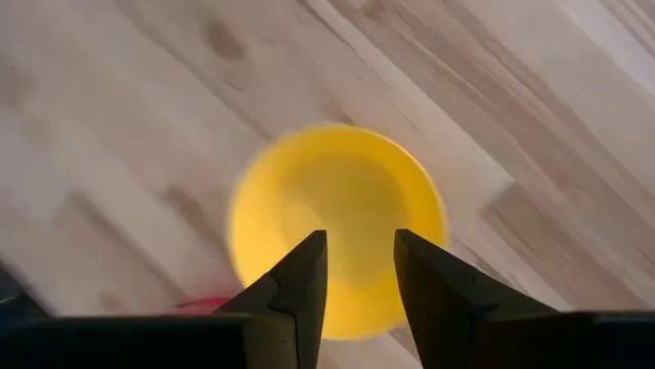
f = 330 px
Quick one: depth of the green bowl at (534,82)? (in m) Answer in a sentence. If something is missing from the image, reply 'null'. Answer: null
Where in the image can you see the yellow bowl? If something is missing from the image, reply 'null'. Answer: (338,221)
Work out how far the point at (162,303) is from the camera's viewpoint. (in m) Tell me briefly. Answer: Roughly 0.256 m.
